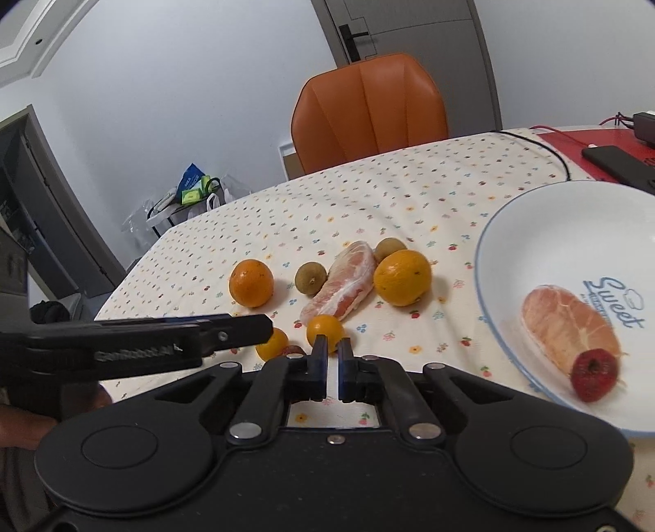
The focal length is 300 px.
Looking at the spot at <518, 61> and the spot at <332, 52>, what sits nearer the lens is the spot at <518, 61>.
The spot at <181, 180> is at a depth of 198.2 centimeters.
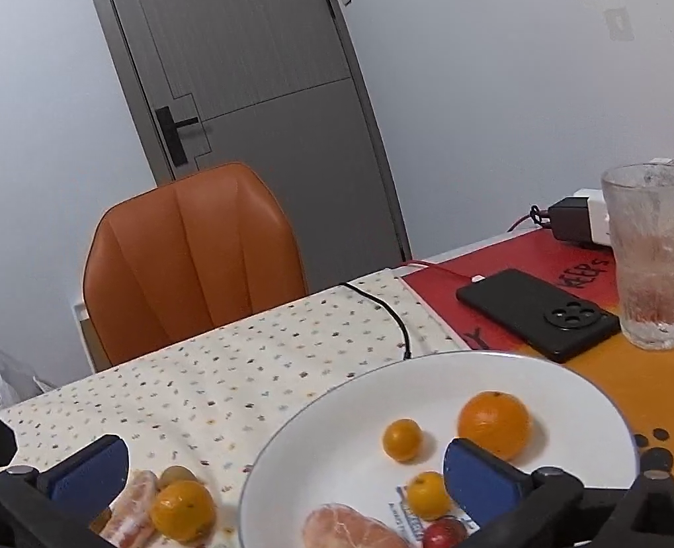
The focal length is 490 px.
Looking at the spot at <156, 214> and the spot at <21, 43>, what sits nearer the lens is the spot at <156, 214>.
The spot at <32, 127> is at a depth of 160.1 centimeters.
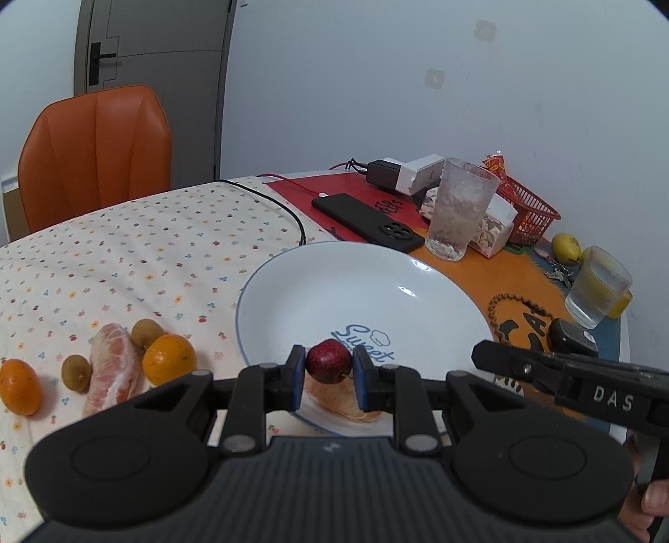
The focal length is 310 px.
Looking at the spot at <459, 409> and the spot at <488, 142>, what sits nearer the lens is the spot at <459, 409>.
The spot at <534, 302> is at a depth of 36.7 centimeters.
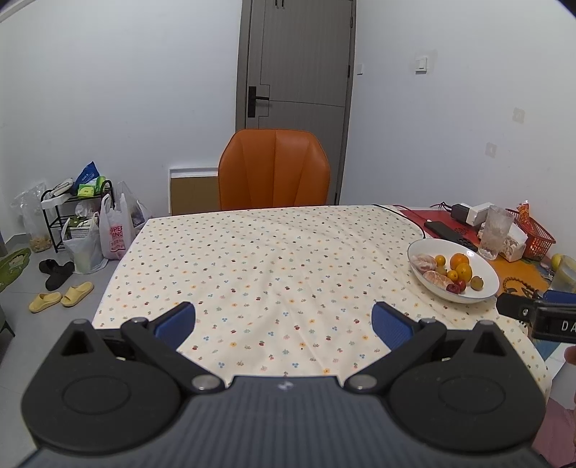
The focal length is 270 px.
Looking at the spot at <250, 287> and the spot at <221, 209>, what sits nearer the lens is the spot at <250, 287>.
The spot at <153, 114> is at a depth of 161.6 centimeters.
